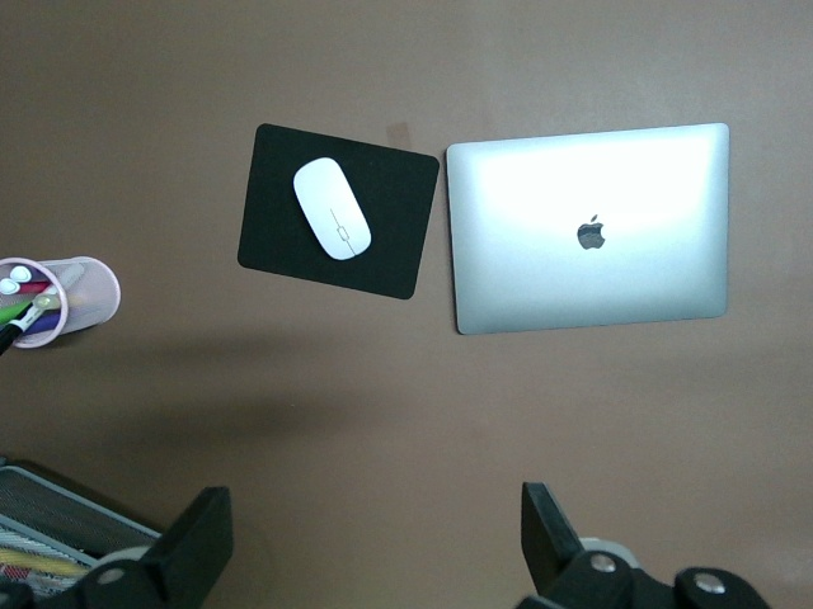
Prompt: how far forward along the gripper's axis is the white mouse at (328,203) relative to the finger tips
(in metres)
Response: 0.376 m

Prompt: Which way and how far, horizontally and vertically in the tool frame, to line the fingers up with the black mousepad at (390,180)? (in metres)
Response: 0.012 m left; 0.171 m up

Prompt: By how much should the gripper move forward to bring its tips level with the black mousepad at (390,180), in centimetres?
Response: 39.5 cm

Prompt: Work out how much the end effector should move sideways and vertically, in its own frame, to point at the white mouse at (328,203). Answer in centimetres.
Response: 7.8 cm left; 14.4 cm up

